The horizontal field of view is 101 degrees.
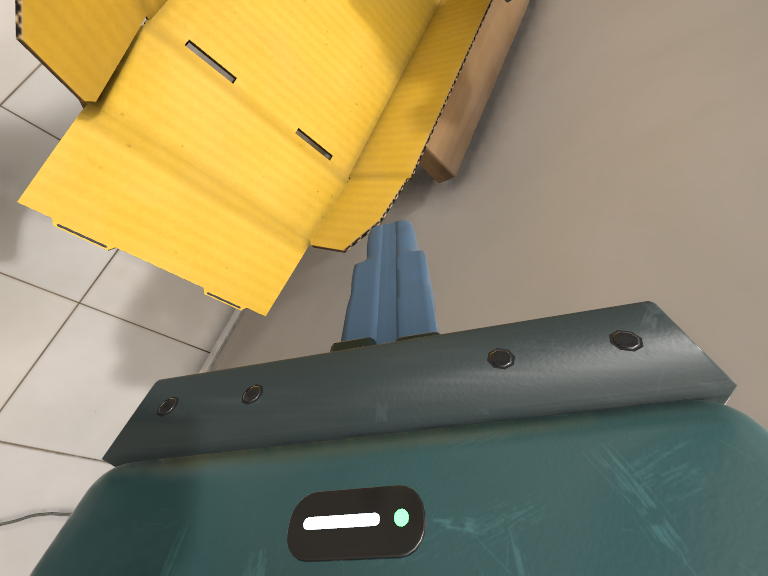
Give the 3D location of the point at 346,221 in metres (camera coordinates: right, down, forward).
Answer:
(-0.024, -0.043, 0.205)

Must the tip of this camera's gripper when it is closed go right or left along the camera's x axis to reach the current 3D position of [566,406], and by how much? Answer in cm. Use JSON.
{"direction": "right", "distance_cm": 2.3}

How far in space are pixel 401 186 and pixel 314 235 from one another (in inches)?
2.55

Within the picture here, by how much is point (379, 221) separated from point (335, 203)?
1.75 inches

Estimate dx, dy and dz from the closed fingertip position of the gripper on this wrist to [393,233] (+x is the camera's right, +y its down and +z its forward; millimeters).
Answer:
(-1, -1, -15)

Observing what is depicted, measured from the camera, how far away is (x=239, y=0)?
19.4 cm

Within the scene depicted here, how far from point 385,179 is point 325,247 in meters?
0.061

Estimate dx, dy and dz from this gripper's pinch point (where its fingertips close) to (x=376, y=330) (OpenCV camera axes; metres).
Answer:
(-0.007, 0.034, -0.060)

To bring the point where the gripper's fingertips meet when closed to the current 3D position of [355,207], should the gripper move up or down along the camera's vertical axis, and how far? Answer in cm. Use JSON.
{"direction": "up", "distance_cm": 3.1}

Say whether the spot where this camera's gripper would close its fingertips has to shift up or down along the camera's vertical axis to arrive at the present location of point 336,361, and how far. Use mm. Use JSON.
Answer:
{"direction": "down", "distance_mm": 38}

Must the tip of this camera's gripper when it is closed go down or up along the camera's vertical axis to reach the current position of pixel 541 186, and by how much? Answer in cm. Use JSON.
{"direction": "up", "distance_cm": 4.8}

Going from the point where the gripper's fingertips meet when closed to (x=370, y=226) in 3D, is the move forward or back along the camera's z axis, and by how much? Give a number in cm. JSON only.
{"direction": "forward", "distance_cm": 4.2}

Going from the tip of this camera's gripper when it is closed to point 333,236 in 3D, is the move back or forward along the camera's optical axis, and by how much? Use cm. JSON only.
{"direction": "forward", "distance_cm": 5.1}

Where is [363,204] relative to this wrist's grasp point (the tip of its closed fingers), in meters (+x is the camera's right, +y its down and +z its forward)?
(-0.018, -0.032, 0.056)

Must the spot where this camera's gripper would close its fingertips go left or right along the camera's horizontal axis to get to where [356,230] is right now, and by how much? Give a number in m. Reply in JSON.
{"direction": "left", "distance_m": 0.022}

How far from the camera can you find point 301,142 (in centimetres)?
21.4

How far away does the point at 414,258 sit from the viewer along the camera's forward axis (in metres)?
0.115

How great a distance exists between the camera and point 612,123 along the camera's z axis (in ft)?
0.658

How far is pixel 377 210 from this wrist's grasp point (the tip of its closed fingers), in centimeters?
5.5

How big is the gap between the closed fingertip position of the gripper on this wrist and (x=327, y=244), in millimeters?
64
